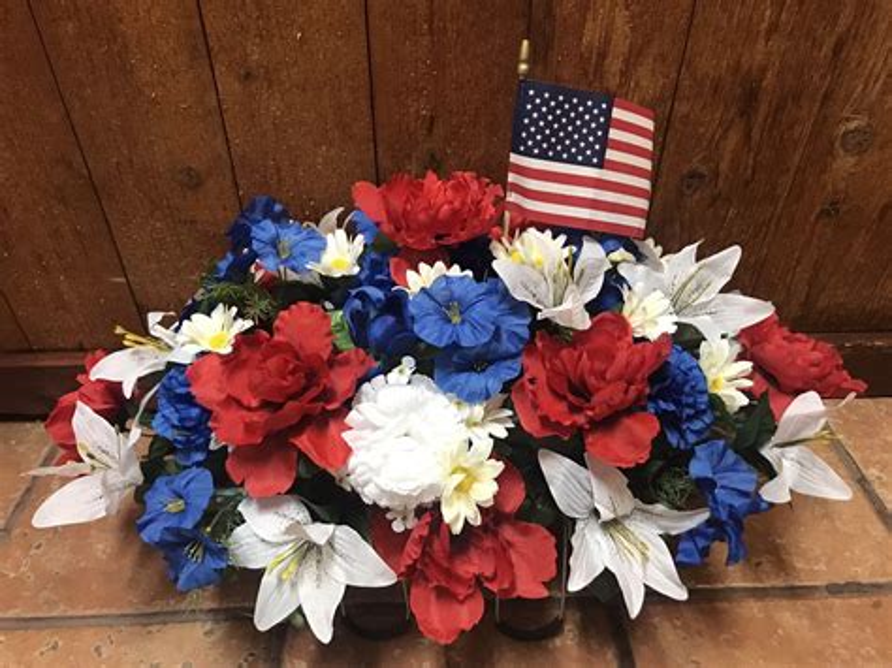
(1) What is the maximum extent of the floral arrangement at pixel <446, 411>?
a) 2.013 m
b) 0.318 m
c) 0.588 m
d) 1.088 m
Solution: c
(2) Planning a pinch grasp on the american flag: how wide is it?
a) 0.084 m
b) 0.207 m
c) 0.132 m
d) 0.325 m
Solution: c
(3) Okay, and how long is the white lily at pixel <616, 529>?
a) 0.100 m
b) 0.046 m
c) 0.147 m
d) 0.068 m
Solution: c
